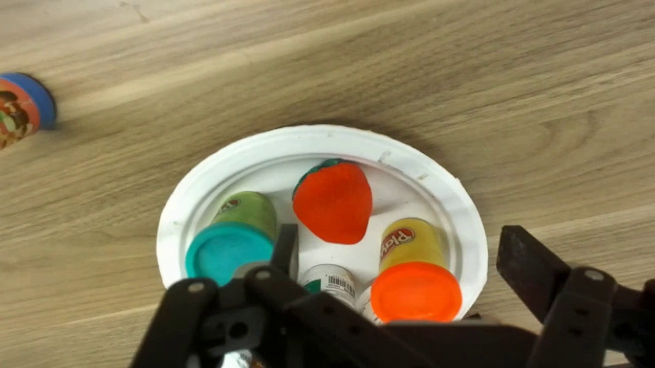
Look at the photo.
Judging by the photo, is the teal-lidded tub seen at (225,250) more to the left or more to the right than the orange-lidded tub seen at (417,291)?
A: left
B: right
A: left
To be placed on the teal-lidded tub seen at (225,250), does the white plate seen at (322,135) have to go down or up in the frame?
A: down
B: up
A: down
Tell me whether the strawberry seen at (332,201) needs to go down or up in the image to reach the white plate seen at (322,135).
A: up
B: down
A: up
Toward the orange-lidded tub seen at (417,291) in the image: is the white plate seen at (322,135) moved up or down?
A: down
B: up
A: down
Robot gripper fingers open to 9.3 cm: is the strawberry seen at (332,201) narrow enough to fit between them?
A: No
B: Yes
B: Yes
